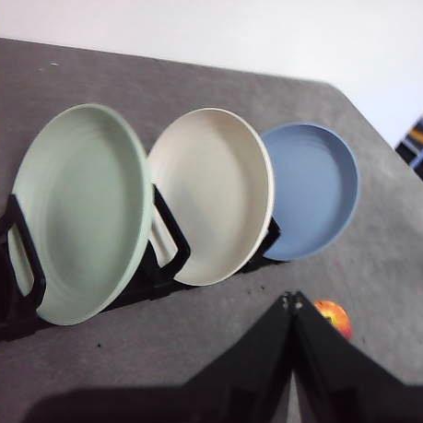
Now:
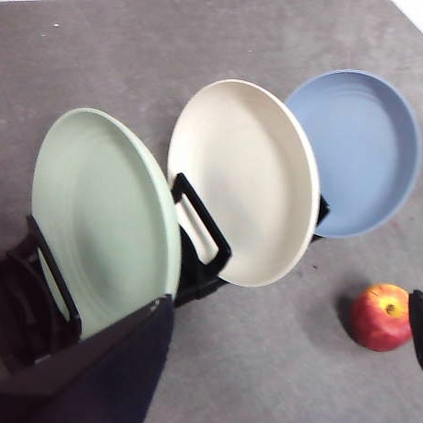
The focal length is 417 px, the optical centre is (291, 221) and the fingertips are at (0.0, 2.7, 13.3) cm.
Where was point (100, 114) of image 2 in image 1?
[100, 109]
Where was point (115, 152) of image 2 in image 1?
[104, 147]
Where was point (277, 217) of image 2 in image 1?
[235, 224]
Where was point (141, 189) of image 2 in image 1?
[123, 180]
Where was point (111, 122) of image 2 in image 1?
[110, 115]
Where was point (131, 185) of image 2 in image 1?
[113, 177]
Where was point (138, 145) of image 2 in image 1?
[130, 133]
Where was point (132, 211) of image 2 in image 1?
[109, 201]
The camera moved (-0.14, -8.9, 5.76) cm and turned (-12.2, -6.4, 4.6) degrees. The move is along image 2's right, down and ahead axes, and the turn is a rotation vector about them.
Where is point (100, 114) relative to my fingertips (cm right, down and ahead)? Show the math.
In image 1: (100, 109)
Lens distortion: small
Without the rotation = (100, 109) rotated by (12.2, 6.4, -4.6) degrees = (129, 29)
Shift in y = 29 - 114 = -85 px
Pixels from centre = 29 - 221 = -192 px
Depth = (focal length · move down - pixels from centre · move ahead) / shift = (417 · (-8.9) - (-192) · 5.76) / (-85) = (-3711.3 - (-1105.92)) / (-85) = -2605.38 / (-85) = 30.7 cm
Right of the camera = (x - centre x) · depth / focal length = (100 - 291) · 30.7 / 417 = -14.1 cm
Down from the camera = (y - centre y) · depth / focal length = (114 - 221) · 30.7 / 417 = -7.9 cm
From the fingertips = (right, down, depth) - fingertips = (-14.1, -7.9, 30.7) - (0.0, 2.7, 13.3) = (-14.1, -10.6, 17.4) cm
Is that point where the fingertips would close? no
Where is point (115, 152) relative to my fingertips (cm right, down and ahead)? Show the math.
In image 1: (104, 147)
Lens distortion: small
Without the rotation = (104, 147) rotated by (12.2, 6.4, -4.6) degrees = (140, 70)
Shift in y = 70 - 152 = -82 px
Pixels from centre = 70 - 221 = -151 px
Depth = (focal length · move down - pixels from centre · move ahead) / shift = (417 · (-8.9) - (-151) · 5.76) / (-82) = (-3711.3 - (-869.76)) / (-82) = -2841.54 / (-82) = 34.7 cm
Right of the camera = (x - centre x) · depth / focal length = (115 - 291) · 34.7 / 417 = -14.6 cm
Down from the camera = (y - centre y) · depth / focal length = (152 - 221) · 34.7 / 417 = -5.7 cm
From the fingertips = (right, down, depth) - fingertips = (-14.6, -5.7, 34.7) - (0.0, 2.7, 13.3) = (-14.6, -8.4, 21.4) cm
Is that point where the fingertips would close? no
